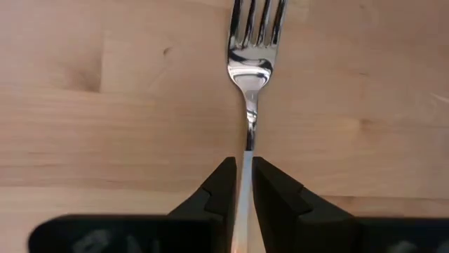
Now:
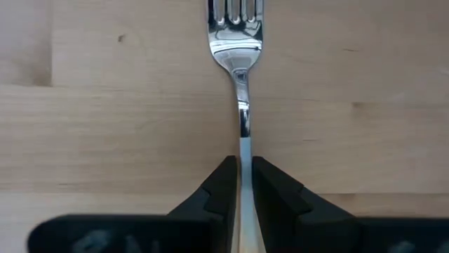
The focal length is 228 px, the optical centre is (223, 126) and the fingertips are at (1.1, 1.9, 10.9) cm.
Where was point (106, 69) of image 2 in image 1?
[148, 79]
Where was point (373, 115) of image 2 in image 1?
[375, 131]
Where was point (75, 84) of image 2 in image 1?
[120, 91]
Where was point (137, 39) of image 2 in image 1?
[179, 52]
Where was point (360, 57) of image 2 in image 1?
[366, 81]
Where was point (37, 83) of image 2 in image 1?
[87, 88]
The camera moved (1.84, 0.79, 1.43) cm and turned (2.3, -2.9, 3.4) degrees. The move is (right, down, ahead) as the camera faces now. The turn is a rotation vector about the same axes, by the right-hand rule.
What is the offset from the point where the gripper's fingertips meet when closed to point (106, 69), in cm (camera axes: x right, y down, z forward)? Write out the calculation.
Match in image 1: (148, 79)
Lens distortion: small
Corrected for the turn = (148, 79) rotated by (-2.3, 2.9, -3.4) degrees = (159, 93)
Shift in x = 159 - 106 = 53 px
Pixels from centre = 159 - 223 = -64 px
Depth = (focal length × move right - pixels from centre × move ahead) / shift = (228 × 1.84 - (-64) × 1.43) / 53 = (419.52 - (-91.52)) / 53 = 511.04 / 53 = 9.6 cm
Right of the camera = (x - centre x) × depth / focal length = (106 - 223) × 9.6 / 228 = -4.9 cm
Down from the camera = (y - centre y) × depth / focal length = (69 - 126) × 9.6 / 228 = -2.4 cm
From the fingertips = (right, down, depth) - fingertips = (-4.9, -2.4, 9.6) - (1.1, 1.9, 10.9) = (-6.0, -4.3, -1.3) cm
Is that point where the fingertips would close? no
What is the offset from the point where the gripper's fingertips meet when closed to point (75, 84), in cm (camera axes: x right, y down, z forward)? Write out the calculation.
Match in image 1: (120, 91)
Lens distortion: small
Corrected for the turn = (120, 91) rotated by (-2.3, 2.9, -3.4) degrees = (132, 107)
Shift in x = 132 - 75 = 57 px
Pixels from centre = 132 - 223 = -91 px
Depth = (focal length × move right - pixels from centre × move ahead) / shift = (228 × 1.84 - (-91) × 1.43) / 57 = (419.52 - (-130.13)) / 57 = 549.65 / 57 = 9.6 cm
Right of the camera = (x - centre x) × depth / focal length = (75 - 223) × 9.6 / 228 = -6.2 cm
Down from the camera = (y - centre y) × depth / focal length = (84 - 126) × 9.6 / 228 = -1.8 cm
From the fingertips = (right, down, depth) - fingertips = (-6.2, -1.8, 9.6) - (1.1, 1.9, 10.9) = (-7.3, -3.7, -1.3) cm
Is that point where the fingertips would close? no
